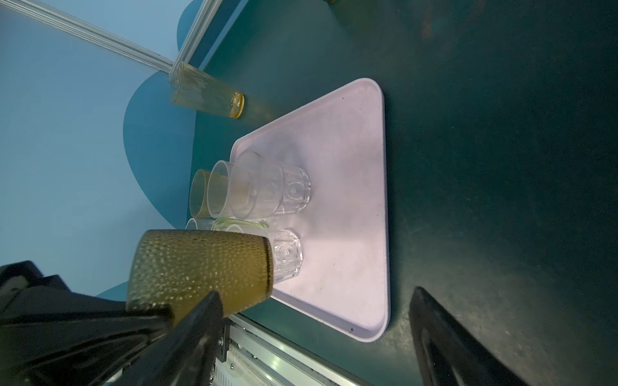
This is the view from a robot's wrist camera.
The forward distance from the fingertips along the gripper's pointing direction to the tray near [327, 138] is 23.6 centimeters.
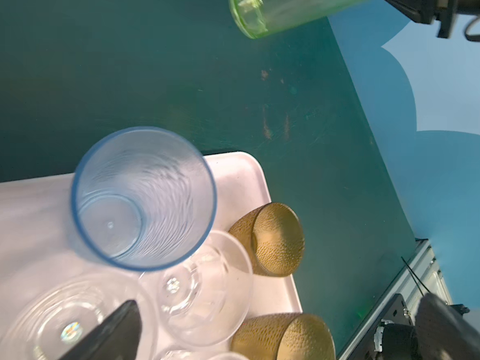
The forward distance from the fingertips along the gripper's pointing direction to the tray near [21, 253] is 9.9 centimeters.
